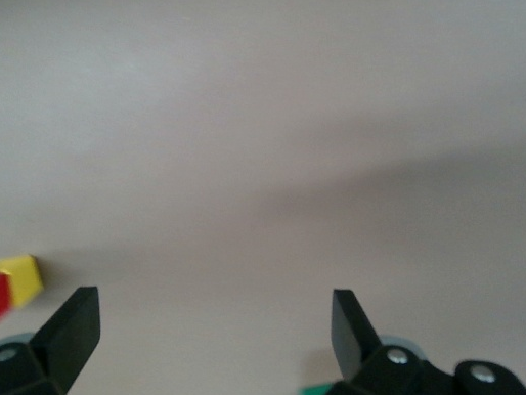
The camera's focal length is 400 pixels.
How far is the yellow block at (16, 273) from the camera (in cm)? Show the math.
Physical span: about 6.2 cm
Endpoints: (6, 259), (33, 296)
Span in the image = sqrt((33 - 6)^2 + (296 - 259)^2) = 46 px
Distance from the camera = focal length * physical span / span in the image = 400 * 6.2 / 46 = 53.9 cm
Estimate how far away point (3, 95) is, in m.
0.493
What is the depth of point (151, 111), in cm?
48.3
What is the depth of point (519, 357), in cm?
50.7
